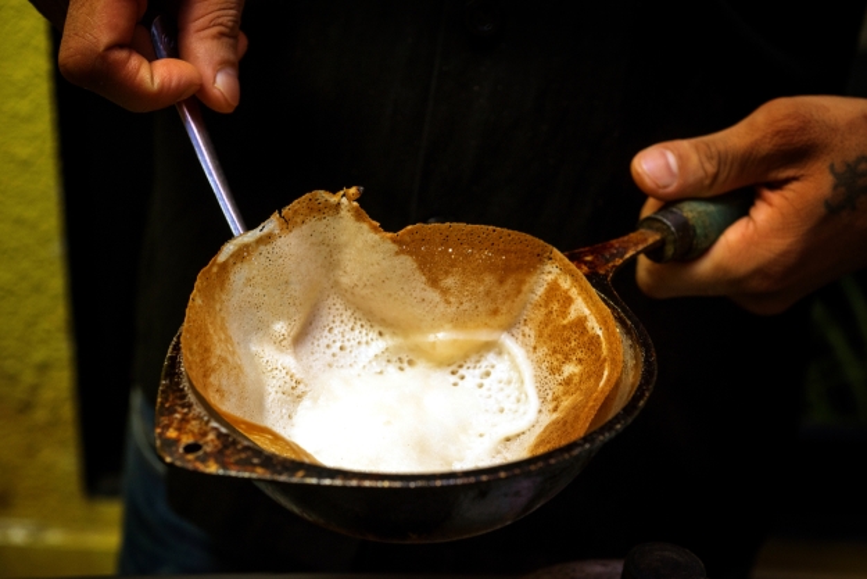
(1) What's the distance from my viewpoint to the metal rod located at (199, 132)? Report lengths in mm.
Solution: 554 millimetres
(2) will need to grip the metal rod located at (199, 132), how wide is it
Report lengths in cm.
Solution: 0.8 centimetres
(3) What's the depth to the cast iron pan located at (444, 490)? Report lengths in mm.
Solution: 442 millimetres
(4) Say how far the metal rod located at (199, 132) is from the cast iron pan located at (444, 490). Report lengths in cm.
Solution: 21.5 centimetres
